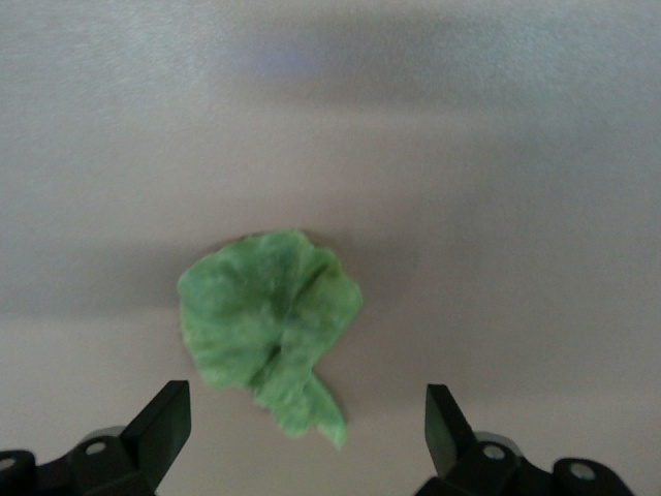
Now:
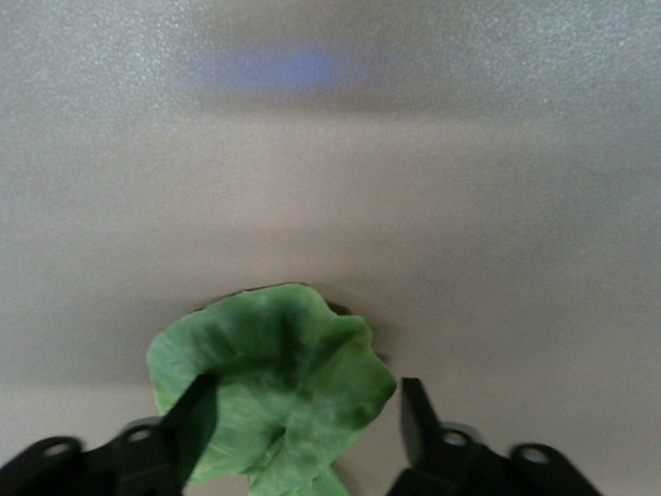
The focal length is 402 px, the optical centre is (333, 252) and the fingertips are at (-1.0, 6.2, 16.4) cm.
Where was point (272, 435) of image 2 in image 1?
[270, 352]
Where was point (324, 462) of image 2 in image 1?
[313, 359]
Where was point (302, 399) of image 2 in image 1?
[293, 319]
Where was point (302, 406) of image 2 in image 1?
[293, 324]
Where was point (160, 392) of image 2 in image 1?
[186, 318]
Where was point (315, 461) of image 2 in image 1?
[306, 361]
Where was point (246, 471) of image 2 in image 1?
[251, 383]
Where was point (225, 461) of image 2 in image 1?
[235, 369]
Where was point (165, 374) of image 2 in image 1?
[190, 303]
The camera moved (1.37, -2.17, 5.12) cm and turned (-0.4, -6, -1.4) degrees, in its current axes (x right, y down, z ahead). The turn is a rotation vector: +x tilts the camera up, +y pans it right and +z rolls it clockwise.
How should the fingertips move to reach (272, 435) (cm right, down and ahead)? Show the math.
In image 1: (270, 352)
Lens distortion: small
Without the rotation = (270, 352) rotated by (0.4, 6, 1.4) degrees = (310, 347)
Shift in y = 347 - 435 = -88 px
Pixels from centre = 347 - 252 = 95 px
Depth = (focal length * move down - pixels from centre * move ahead) / shift = (402 * (-2.17) - 95 * 5.12) / (-88) = (-872.34 - 486.4) / (-88) = -1358.74 / (-88) = 15.4 cm
Right of the camera = (x - centre x) * depth / focal length = (272 - 333) * 15.4 / 402 = -2.3 cm
Down from the camera = (y - centre y) * depth / focal length = (435 - 252) * 15.4 / 402 = 7.0 cm
From the fingertips = (right, down, depth) - fingertips = (-2.3, 7.0, 15.4) - (-1.0, 6.2, 16.4) = (-1.3, 0.8, -1.0) cm
Would the fingertips close on that exact spot? yes
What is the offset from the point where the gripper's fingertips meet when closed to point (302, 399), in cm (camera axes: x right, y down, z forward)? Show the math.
In image 1: (293, 319)
Lens distortion: small
Without the rotation = (293, 319) rotated by (0.4, 6, 1.4) degrees = (334, 315)
Shift in y = 315 - 399 = -84 px
Pixels from centre = 315 - 252 = 63 px
Depth = (focal length * move down - pixels from centre * move ahead) / shift = (402 * (-2.17) - 63 * 5.12) / (-84) = (-872.34 - 322.56) / (-84) = -1194.9 / (-84) = 14.2 cm
Right of the camera = (x - centre x) * depth / focal length = (302 - 333) * 14.2 / 402 = -1.1 cm
Down from the camera = (y - centre y) * depth / focal length = (399 - 252) * 14.2 / 402 = 5.2 cm
From the fingertips = (right, down, depth) - fingertips = (-1.1, 5.2, 14.2) - (-1.0, 6.2, 16.4) = (-0.1, -1.0, -2.2) cm
Would the fingertips close on that exact spot? maybe
